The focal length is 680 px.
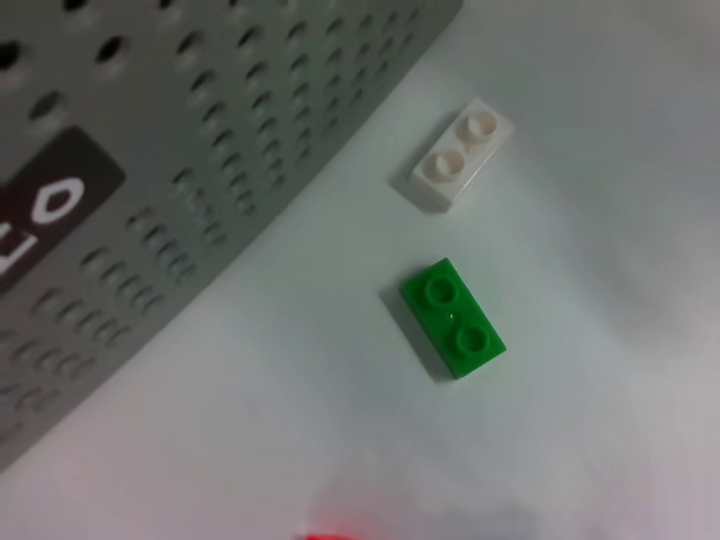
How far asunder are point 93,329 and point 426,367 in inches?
3.71

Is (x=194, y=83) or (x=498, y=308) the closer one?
(x=194, y=83)

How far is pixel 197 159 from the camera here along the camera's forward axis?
120 mm

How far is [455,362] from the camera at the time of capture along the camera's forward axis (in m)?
0.189

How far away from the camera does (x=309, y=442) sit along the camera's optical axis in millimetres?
191

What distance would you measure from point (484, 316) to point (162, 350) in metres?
0.091

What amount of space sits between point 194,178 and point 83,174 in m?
0.031

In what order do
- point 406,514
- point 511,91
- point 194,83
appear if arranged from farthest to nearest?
point 511,91, point 406,514, point 194,83

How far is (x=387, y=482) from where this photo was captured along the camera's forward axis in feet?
0.622

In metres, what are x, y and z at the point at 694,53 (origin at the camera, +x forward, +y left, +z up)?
(0.222, -0.110, 0.071)

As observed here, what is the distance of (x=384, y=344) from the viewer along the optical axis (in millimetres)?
198

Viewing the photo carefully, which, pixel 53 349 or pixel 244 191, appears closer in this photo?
pixel 53 349

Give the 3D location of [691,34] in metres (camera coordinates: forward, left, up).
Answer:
(0.223, -0.109, 0.078)

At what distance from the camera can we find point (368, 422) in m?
0.193

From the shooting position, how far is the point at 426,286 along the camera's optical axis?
0.190 metres

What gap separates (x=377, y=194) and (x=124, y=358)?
0.282ft

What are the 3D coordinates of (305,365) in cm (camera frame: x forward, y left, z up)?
(19.5, 1.3, -2.6)

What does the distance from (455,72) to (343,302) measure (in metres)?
0.081

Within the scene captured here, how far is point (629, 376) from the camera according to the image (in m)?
0.199

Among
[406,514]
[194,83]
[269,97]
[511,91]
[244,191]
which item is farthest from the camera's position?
[511,91]

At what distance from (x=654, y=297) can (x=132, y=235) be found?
0.153 meters

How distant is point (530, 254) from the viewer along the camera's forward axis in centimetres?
20.5
